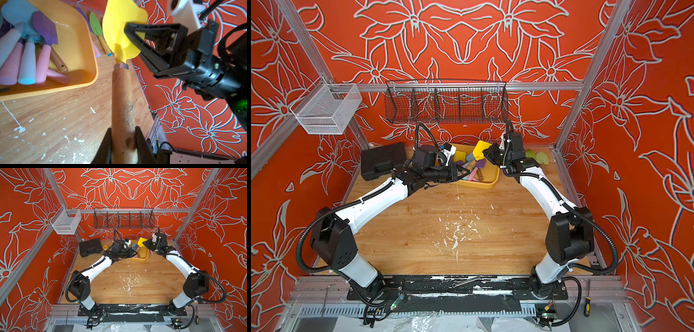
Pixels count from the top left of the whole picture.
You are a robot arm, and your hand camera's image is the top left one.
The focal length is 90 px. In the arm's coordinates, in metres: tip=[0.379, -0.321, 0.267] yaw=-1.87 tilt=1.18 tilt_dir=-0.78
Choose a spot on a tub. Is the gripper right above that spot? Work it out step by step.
Tub: at (75, 42)
Going straight down, the gripper lands at: (53, 131)
Gap right in the picture ≈ -0.019 m (measured in the arm's xy plane; from this camera angle, the point appears right of the landing spot)
Gap up in the picture ≈ 0.277 m
Picture right, in the arm's axes = (cos(yaw), sin(yaw)) = (cos(-1.87), sin(-1.87)) = (-0.295, -0.956)
Picture up, in the arm's axes = (-sin(yaw), cos(yaw)) = (0.956, -0.295)
Move = gap right × picture right + gap up × picture up = -0.019 × (-0.295, -0.956) + 0.277 × (0.956, -0.295) = (0.270, -0.064) m
Target = tip + move = (0.379, -0.321) + (0.270, -0.064) = (0.649, -0.385) m
Distance to move = √(0.270² + (-0.064)²) = 0.277 m
Lined up (within 0.02 m)? 0.277 ≥ 0.02, so no
